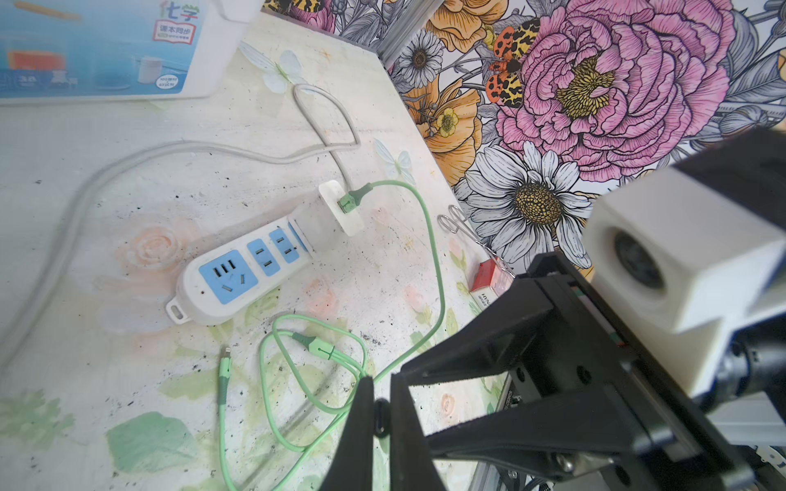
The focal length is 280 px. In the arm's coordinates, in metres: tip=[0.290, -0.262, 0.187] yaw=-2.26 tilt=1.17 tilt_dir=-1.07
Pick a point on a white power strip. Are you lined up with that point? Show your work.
White power strip: at (244, 268)
Going straight down, the gripper lands at: (228, 409)
Offset right in the image ≈ -0.020 m, ignoring height (the point only appears right of the landing spot because of the viewpoint)
Offset up in the image ≈ 0.099 m
Image right, in the arm's axes = (cos(yaw), sin(yaw)) = (cos(-2.26), sin(-2.26)) = (-0.636, -0.772)
Image up, in the arm's axes = (-sin(yaw), cos(yaw)) = (0.772, -0.636)
Move = offset right × image right + offset up × image up = -0.020 × (-0.636, -0.772) + 0.099 × (0.772, -0.636) = (0.089, -0.048) m
Target = tip + move = (0.290, -0.262) + (0.089, -0.048) = (0.379, -0.310) m
Distance to move = √(0.089² + (-0.048)²) = 0.101 m
Lined up (within 0.02 m)? 0.101 ≥ 0.02, so no
